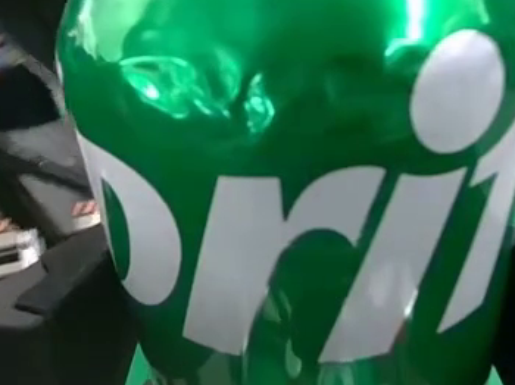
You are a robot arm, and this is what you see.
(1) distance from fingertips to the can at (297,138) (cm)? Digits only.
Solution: 6.0
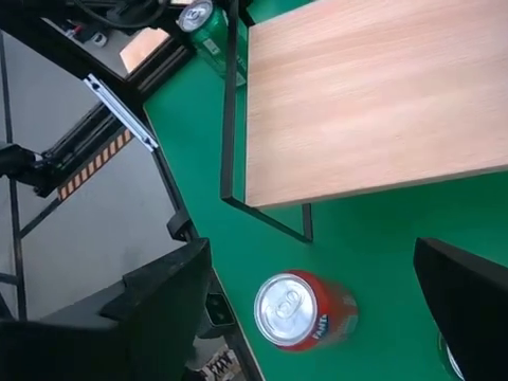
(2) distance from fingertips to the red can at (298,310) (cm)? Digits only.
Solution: 17.9
